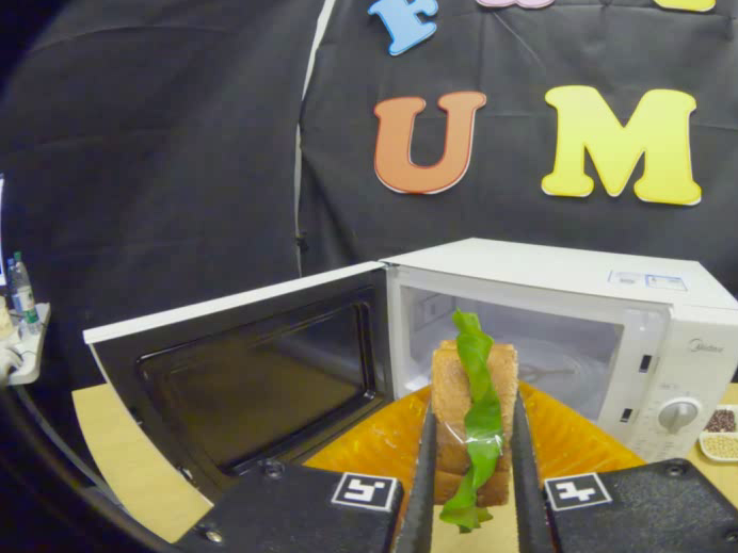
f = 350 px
**What's the distance between pixel <512, 96> and pixel <237, 68>, in m? Leave out the unit.**
0.860

**Pixel <701, 176> and pixel <587, 45>: which is further from the camera?**
pixel <587, 45>

**Say the depth of pixel <241, 387>. Report lengths in m. Leave out the unit.**
0.294

**Measure how far pixel <701, 176> and pixel <389, 13> are from each other. Report lengths in m. Leave out the unit.**
1.058

**What is the depth value of pixel <237, 68>, in m? Leave out the unit.**
0.854

**How far away does pixel <512, 96> sit from the point where this was shot, in m? Leave out the unit.**
0.648

**Please tell me the depth of pixel <706, 68> as seen from the camera. Report lengths in m. Leave out the unit.**
0.312

**Estimate the camera's range to pixel <389, 13>. Report lengths in m. Leave out the unit.**
0.799

